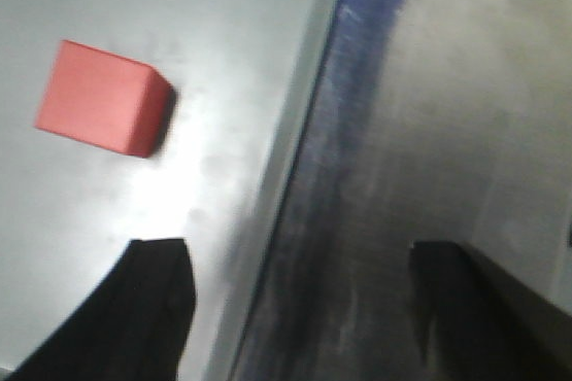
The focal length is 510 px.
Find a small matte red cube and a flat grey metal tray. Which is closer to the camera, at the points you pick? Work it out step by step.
Small matte red cube: at (99, 99), depth ≈ 19.4 cm
Flat grey metal tray: at (219, 35), depth ≈ 24.1 cm
Comparison: 19.4 < 24.1
Answer: small matte red cube
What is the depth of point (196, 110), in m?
0.238
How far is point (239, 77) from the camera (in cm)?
24.1
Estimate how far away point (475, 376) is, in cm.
7.5
